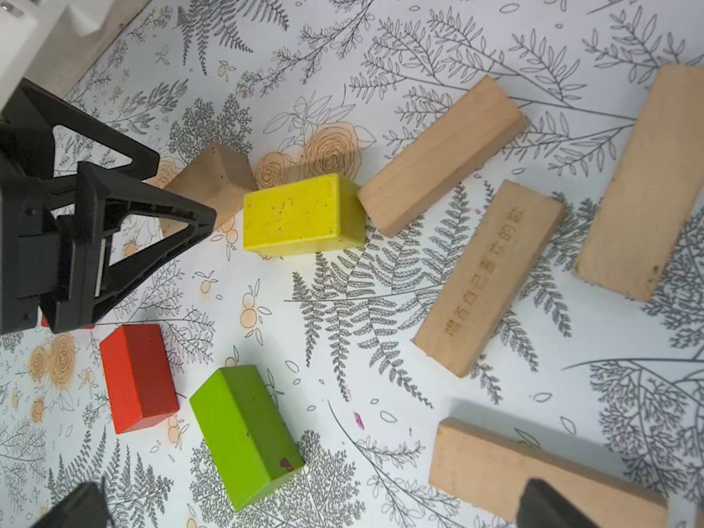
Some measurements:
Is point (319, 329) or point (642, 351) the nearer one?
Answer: Point (642, 351) is in front.
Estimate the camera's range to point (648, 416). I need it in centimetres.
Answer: Roughly 16.6 cm from the viewpoint.
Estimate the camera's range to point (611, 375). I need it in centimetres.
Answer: It's roughly 17.2 cm from the lens.
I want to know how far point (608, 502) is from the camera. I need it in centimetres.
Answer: 15.7 cm, roughly.
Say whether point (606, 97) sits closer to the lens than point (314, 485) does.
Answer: Yes
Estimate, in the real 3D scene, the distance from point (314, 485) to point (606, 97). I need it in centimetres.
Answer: My estimate is 21.4 cm.
